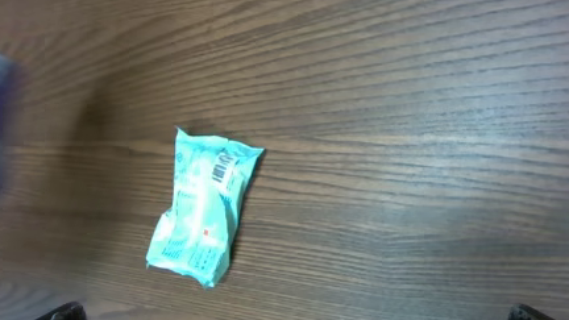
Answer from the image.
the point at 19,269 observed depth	49.2 cm
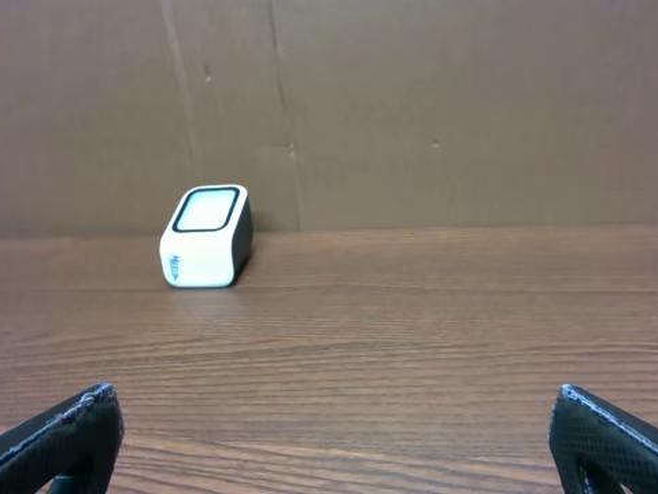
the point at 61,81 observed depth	63.7 cm
